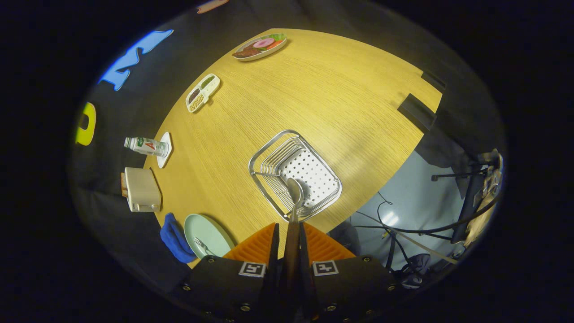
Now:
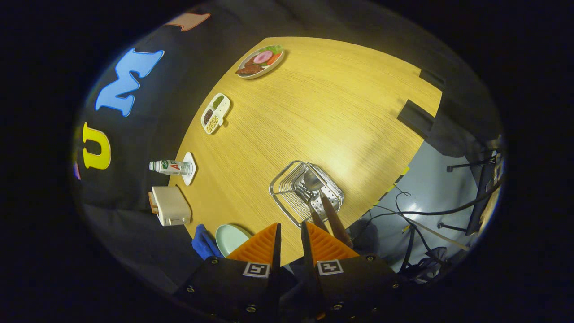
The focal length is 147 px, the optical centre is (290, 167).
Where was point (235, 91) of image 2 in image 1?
[227, 72]
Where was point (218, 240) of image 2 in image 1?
[186, 231]
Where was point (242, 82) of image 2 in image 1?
[236, 64]
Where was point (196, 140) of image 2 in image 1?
[176, 119]
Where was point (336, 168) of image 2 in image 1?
[329, 153]
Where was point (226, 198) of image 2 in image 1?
[198, 184]
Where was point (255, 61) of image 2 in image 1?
[255, 45]
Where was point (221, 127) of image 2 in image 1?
[205, 105]
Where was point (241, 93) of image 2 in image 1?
[233, 73]
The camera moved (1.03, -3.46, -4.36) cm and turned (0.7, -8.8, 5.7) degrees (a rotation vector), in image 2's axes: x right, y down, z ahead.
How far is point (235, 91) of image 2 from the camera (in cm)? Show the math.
Match in image 1: (227, 72)
Lens distortion: too large to triangulate
Depth by eye ≈ 48.2 cm
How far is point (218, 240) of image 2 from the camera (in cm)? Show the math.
Match in image 1: (186, 231)
Lens distortion: too large to triangulate
Depth by eye ≈ 39.4 cm
